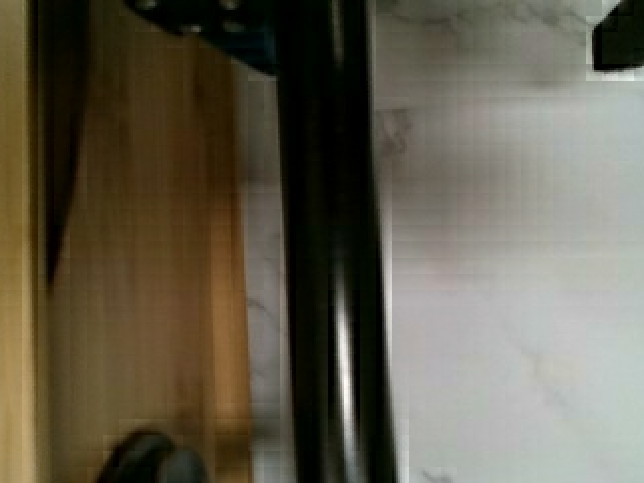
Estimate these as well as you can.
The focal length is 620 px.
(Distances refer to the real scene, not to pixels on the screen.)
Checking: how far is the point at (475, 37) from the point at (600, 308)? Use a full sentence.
The direct distance between the point at (475, 37) and the point at (600, 308) works out to 10cm.
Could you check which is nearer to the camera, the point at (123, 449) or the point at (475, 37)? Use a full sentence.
Comparing how far the point at (123, 449) and the point at (475, 37) are from the camera, the nearer is the point at (123, 449).
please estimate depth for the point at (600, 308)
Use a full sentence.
The depth at the point at (600, 308) is 20cm.
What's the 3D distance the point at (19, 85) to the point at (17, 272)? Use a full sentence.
The distance of the point at (19, 85) from the point at (17, 272) is about 3cm.
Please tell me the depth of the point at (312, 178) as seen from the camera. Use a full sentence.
The depth at the point at (312, 178) is 13cm.
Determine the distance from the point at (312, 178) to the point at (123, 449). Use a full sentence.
The vector from the point at (312, 178) to the point at (123, 449) has a length of 7cm.
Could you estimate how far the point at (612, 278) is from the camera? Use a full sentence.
Along the camera's viewing axis, the point at (612, 278) is 20cm out.
